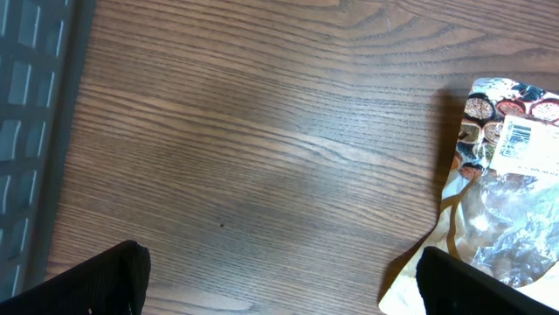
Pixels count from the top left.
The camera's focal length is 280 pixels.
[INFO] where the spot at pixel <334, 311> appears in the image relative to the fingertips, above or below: below
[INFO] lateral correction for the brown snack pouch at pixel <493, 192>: right
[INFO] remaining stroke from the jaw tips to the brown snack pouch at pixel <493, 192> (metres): 0.12
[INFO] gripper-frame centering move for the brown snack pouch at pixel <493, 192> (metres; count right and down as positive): 0.17, 0.05
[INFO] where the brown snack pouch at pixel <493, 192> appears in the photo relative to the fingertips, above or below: above
